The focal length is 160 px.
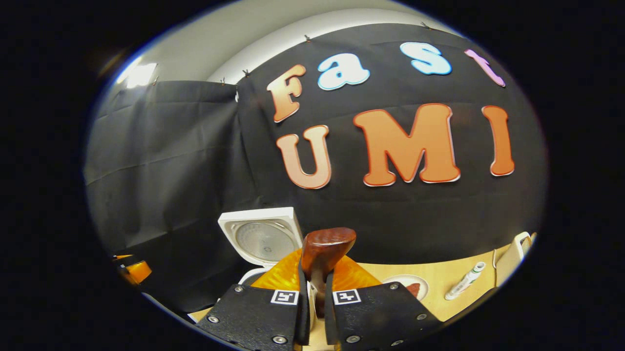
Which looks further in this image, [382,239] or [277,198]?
[277,198]

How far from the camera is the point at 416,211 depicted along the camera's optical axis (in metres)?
0.486

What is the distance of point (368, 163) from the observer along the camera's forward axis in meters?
0.562

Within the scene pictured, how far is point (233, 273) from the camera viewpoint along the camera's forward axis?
2.217ft

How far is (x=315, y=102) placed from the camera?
62.3 centimetres

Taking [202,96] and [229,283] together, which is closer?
[229,283]

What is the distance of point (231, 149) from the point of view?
923 millimetres

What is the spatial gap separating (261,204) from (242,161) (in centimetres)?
35.9

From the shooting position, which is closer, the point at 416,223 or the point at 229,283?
the point at 416,223

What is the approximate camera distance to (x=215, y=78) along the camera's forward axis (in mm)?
992

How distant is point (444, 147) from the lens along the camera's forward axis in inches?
15.09

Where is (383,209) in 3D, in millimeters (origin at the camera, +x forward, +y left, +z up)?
(565, -274, -136)

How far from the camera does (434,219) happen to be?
44.3 centimetres

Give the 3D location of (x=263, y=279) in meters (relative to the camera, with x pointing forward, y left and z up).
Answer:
(0.081, 0.034, -0.077)

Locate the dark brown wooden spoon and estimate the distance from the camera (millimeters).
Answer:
(324,251), 81 millimeters

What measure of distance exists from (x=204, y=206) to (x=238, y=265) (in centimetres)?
45.8

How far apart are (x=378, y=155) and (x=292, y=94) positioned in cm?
54.8

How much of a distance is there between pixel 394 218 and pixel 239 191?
88.9cm
